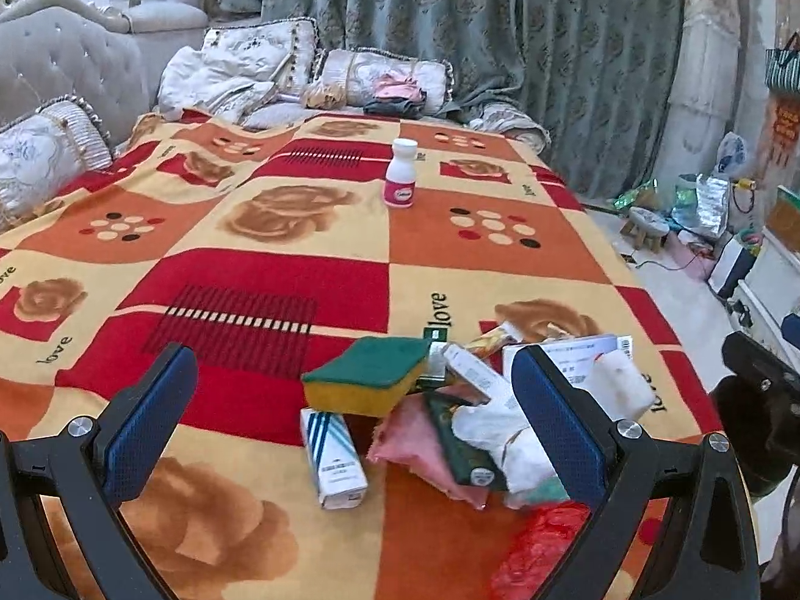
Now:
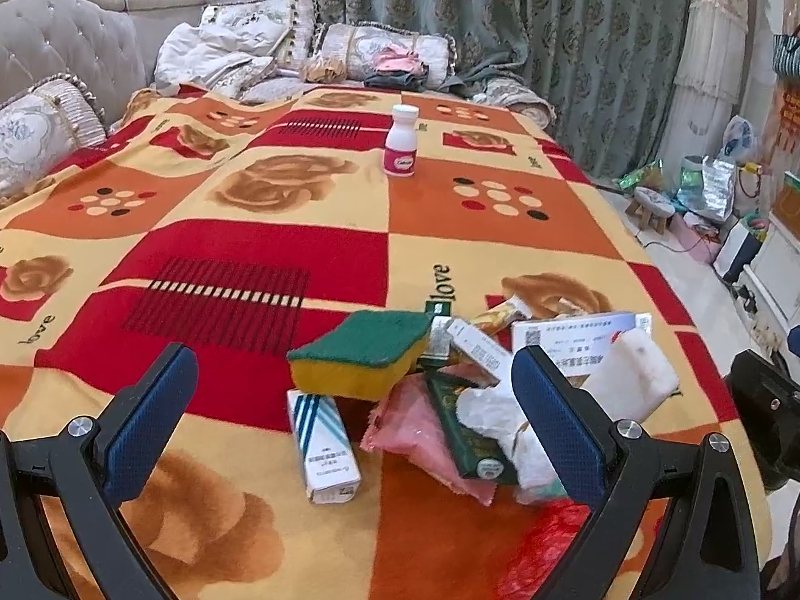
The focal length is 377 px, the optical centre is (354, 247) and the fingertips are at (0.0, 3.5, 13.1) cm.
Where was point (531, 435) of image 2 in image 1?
[519, 444]
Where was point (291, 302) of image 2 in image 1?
[301, 329]
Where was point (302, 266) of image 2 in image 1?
[310, 295]
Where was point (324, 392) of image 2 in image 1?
[334, 410]
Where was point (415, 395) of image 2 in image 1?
[415, 412]
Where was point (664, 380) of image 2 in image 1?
[641, 398]
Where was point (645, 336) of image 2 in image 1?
[624, 357]
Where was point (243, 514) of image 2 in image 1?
[262, 520]
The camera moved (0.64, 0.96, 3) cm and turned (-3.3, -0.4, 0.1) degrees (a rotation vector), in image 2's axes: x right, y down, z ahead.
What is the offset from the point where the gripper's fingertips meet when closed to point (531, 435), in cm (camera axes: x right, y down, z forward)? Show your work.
Same point in image 1: (519, 444)
Lens distortion: too large to triangulate
Depth: about 17.0 cm
Right of the camera: about 9.6 cm
Down from the camera: about 10.2 cm
Offset = (right, down, depth) - fingertips = (9.6, 10.2, 17.0) - (0.0, 3.5, 13.1) = (9.6, 6.7, 3.9) cm
Would closing now pinch that exact spot? no
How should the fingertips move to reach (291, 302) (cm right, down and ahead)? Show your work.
Same point in image 1: (301, 329)
Lens distortion: too large to triangulate
Depth: about 32.8 cm
Right of the camera: about -5.6 cm
Down from the camera: about 4.9 cm
Offset = (right, down, depth) - fingertips = (-5.6, 4.9, 32.8) - (0.0, 3.5, 13.1) = (-5.6, 1.4, 19.7) cm
Would closing now pinch that exact spot? no
